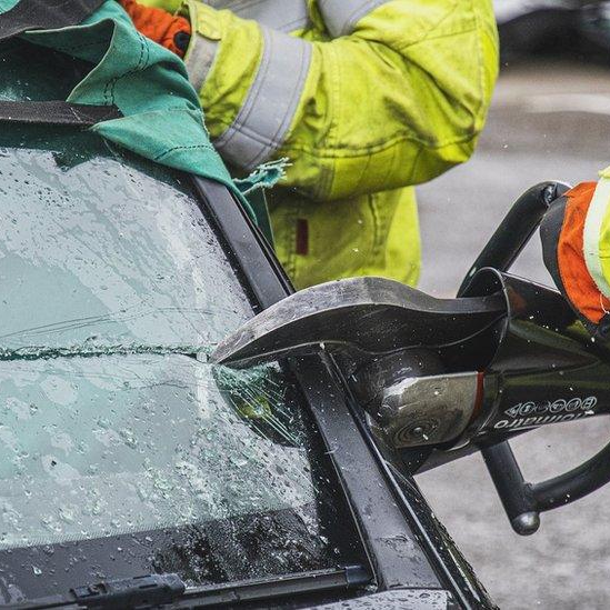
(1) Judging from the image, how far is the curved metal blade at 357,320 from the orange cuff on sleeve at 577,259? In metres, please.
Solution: about 0.33 metres
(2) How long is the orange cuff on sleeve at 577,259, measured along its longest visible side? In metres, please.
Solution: about 0.16 metres
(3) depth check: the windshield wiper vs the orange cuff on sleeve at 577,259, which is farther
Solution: the orange cuff on sleeve
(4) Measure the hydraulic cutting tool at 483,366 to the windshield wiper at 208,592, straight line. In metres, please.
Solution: about 0.57 metres
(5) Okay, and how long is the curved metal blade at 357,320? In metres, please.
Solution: about 0.34 metres
